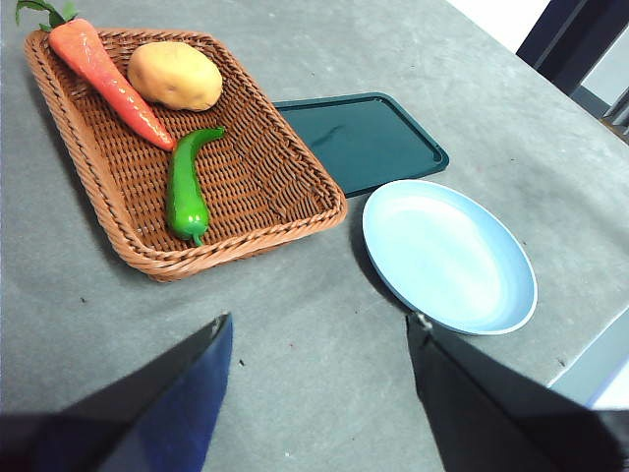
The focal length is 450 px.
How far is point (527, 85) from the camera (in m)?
0.904
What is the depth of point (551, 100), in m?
0.896
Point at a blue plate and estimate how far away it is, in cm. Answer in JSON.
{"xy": [511, 285], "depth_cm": 49.0}
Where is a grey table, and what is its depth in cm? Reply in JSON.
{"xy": [314, 374], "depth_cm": 34.7}
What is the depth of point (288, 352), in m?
0.351
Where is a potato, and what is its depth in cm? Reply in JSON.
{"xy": [175, 75], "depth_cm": 43.0}
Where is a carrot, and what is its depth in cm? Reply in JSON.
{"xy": [106, 78], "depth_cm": 39.6}
